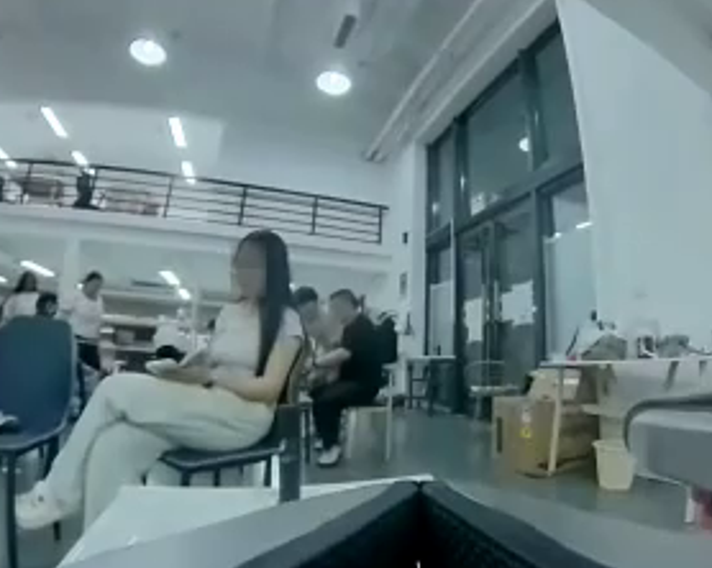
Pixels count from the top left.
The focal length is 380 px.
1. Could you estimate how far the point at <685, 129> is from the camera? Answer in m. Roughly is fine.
1.95 metres
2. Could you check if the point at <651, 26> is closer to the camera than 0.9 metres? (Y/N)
N
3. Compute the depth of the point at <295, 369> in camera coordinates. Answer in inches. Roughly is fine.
54 inches
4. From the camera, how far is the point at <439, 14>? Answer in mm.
4041 millimetres
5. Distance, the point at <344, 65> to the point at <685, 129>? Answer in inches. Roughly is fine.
168 inches
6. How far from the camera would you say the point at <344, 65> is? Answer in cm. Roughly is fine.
493 centimetres
